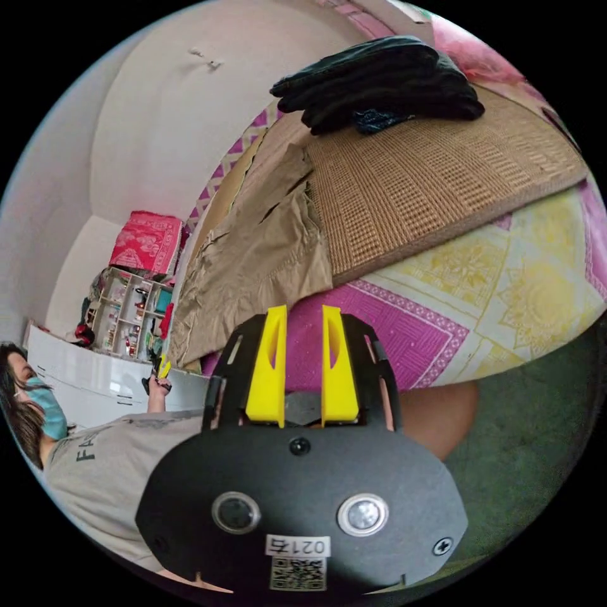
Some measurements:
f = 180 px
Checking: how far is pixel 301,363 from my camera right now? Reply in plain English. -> Somewhere near 261 millimetres.
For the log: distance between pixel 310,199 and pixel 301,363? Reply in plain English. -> I get 339 millimetres.
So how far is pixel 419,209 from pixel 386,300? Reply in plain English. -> Roughly 129 millimetres.
